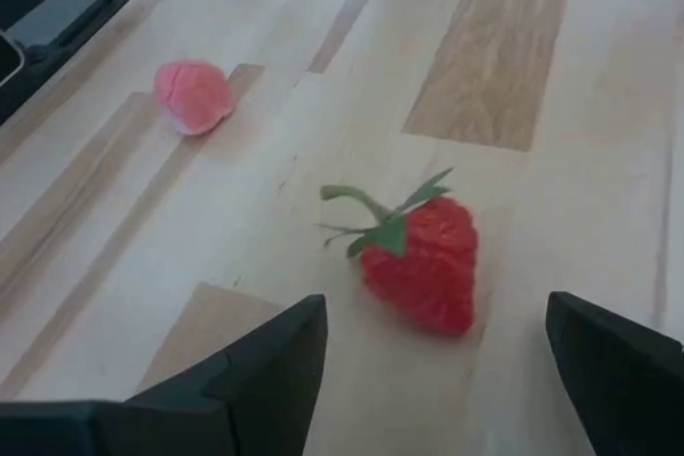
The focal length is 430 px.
- Before grasping, in my camera's picture, do I need to go up or down to point straight at the red toy strawberry?
= up
